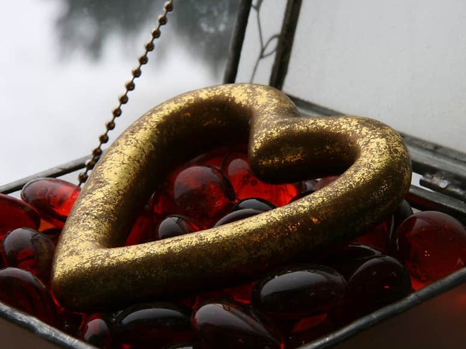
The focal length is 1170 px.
checking depth order, the metal rod located at x=465, y=195 or the glossy glass pebble located at x=298, y=292 nearer the camera? Answer: the glossy glass pebble
Going by actual dimensions, which is the bigger object here, the gold heart ornament located at x=237, y=240 or the glossy glass pebble located at x=298, y=292? Answer: I think the gold heart ornament.
